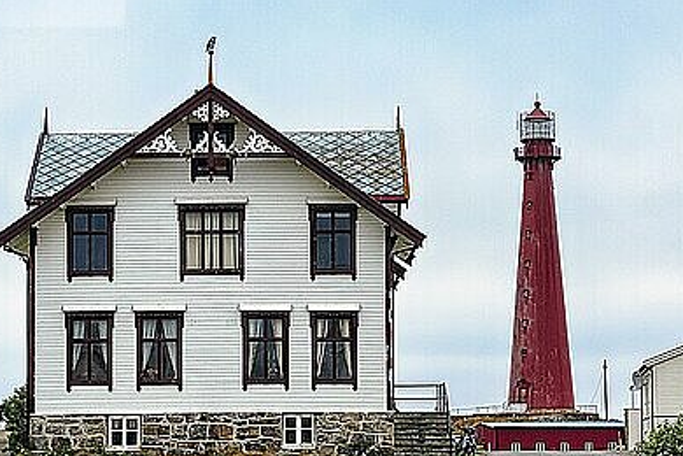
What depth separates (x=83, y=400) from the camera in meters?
47.4

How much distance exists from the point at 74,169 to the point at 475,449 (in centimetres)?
1329

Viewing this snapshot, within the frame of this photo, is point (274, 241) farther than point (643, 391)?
No

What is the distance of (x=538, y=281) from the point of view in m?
69.0

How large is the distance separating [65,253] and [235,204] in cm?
438

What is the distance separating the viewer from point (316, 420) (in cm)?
4714

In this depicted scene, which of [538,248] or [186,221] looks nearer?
[186,221]

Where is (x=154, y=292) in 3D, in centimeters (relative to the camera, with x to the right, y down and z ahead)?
(-460, 158, 4755)

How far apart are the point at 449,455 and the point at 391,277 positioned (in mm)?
4641

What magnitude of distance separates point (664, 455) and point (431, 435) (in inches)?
583

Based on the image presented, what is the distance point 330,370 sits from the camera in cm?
4730

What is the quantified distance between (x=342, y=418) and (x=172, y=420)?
4151 millimetres

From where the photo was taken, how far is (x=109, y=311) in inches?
1870

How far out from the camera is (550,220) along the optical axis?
69.7m

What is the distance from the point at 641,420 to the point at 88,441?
86.7 ft

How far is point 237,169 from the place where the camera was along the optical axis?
47843 mm

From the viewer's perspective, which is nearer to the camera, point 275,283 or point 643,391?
point 275,283

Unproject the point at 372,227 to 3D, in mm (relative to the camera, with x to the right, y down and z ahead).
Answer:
(762, -22, 47811)

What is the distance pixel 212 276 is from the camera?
156 feet

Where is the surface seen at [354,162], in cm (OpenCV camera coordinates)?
(35, -175, 5134)

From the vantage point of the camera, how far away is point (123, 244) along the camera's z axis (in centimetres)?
4780
